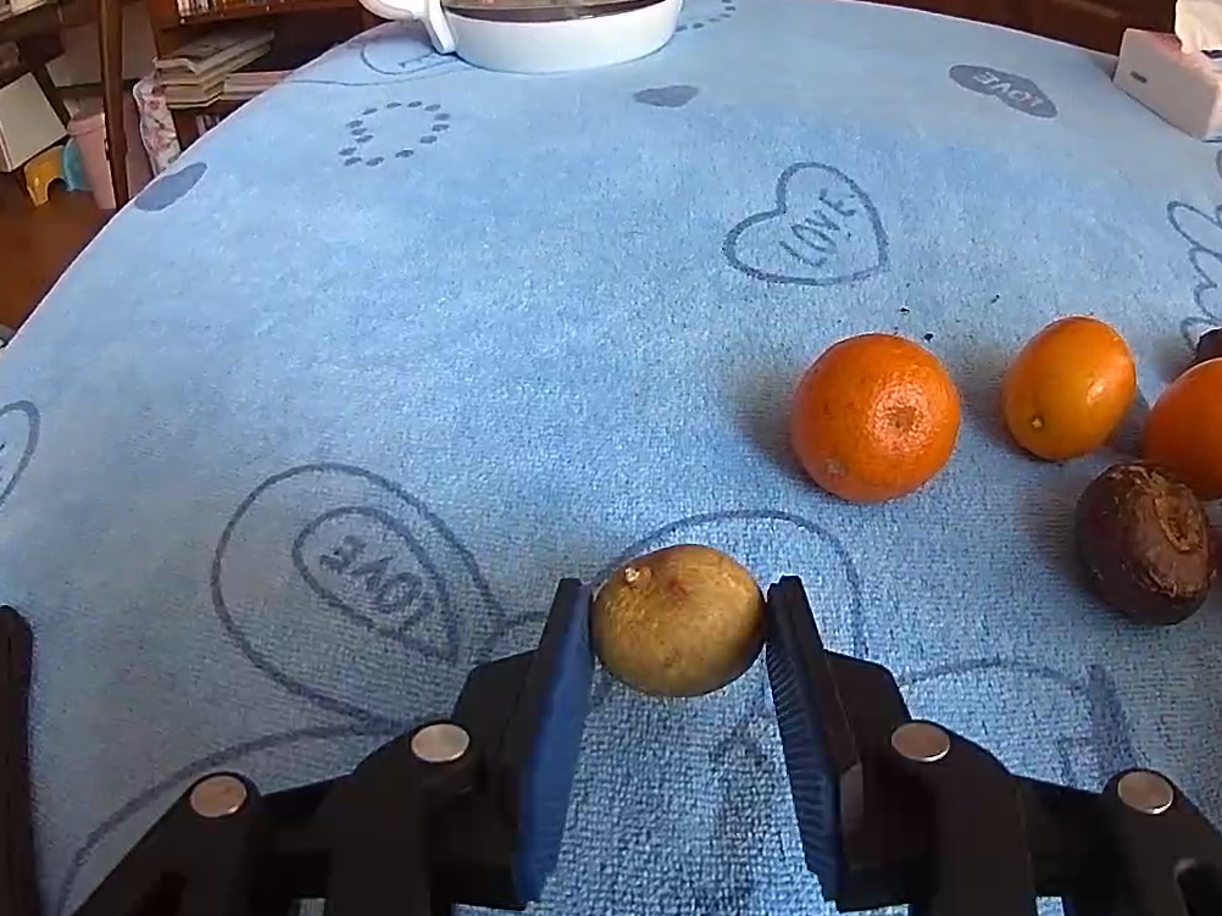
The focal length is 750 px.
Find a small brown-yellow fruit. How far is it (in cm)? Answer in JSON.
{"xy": [678, 620], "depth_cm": 11.1}
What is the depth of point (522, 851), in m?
0.07
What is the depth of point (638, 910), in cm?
10.8
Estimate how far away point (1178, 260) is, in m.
0.27
